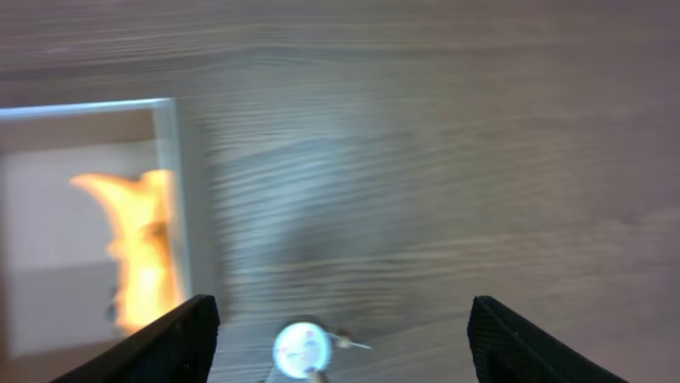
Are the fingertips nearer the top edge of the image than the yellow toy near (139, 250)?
No.
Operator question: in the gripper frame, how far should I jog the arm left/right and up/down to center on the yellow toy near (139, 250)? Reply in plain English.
The sideways and vertical offset from the gripper's axis to the yellow toy near (139, 250) is 151 mm to the left and 78 mm down.
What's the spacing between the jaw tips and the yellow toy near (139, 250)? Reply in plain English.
The yellow toy near (139, 250) lies roughly 223 mm from the fingertips.
